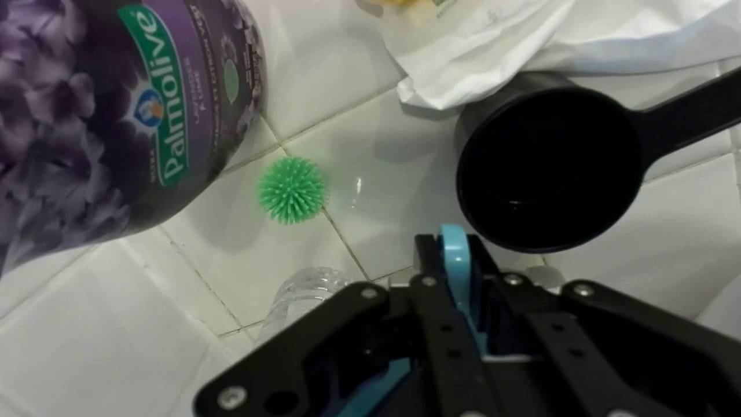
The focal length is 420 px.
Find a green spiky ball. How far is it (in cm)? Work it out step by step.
Pixel: (293, 190)
Edge pixels: (270, 165), (315, 215)
Size in pixels = √((315 − 270)² + (215 − 165)²) = 67 px
Actual size ≈ 3.8 cm
Depth = focal length × actual size / size in pixels = 420 × 3.8 / 67 = 23.8 cm
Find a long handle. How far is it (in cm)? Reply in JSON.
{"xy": [692, 116], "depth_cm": 16.5}
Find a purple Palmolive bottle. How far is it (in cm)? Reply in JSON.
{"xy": [173, 104], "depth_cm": 15.0}
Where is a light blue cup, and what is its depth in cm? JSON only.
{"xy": [457, 270], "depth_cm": 15.1}
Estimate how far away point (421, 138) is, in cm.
24.3
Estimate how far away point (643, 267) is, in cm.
26.7
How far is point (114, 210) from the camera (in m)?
0.134
